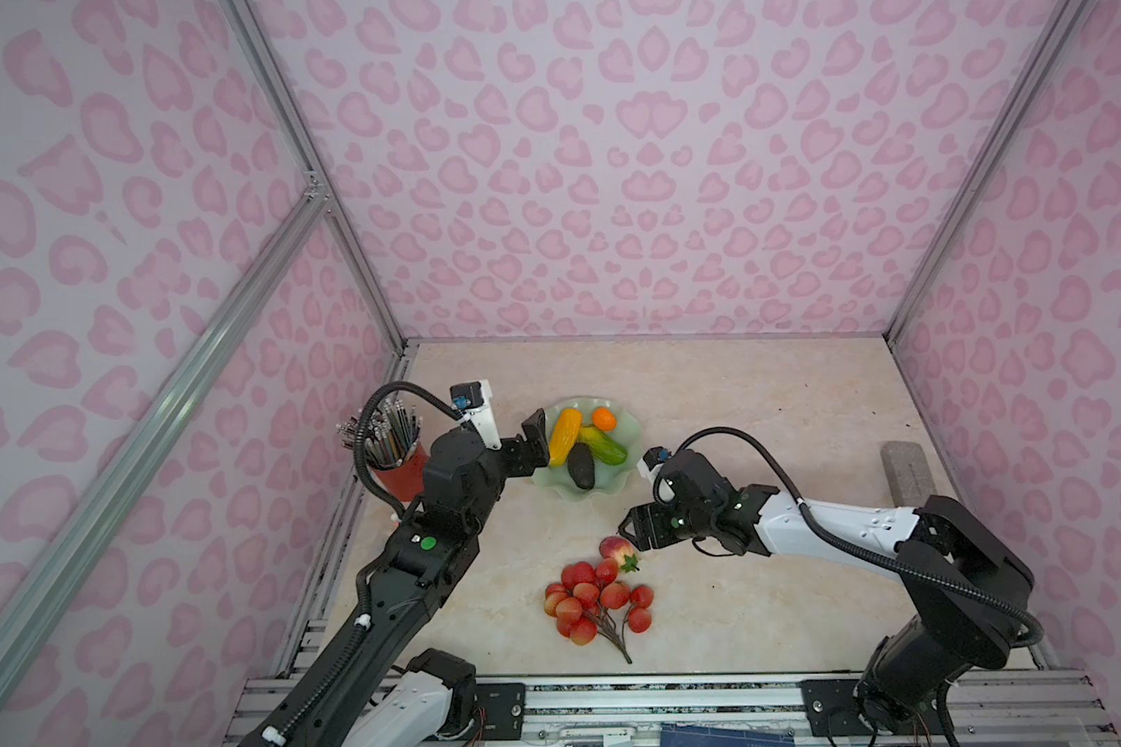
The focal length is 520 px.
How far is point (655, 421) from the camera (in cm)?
108.4
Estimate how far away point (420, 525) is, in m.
0.57
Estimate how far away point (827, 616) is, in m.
0.84
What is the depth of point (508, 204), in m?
1.01
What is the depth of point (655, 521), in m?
0.77
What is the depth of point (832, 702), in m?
0.75
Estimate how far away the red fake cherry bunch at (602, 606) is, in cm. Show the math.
Actual span ≈ 16.4 cm
Edge pixels: (556, 582), (648, 630)
Span in the image = sqrt((648 - 556)^2 + (630 - 582)^2) = 104 px
Distance from the camera = focal length * actual span / span in the image = 520 * 16.4 / 104 = 82.0 cm
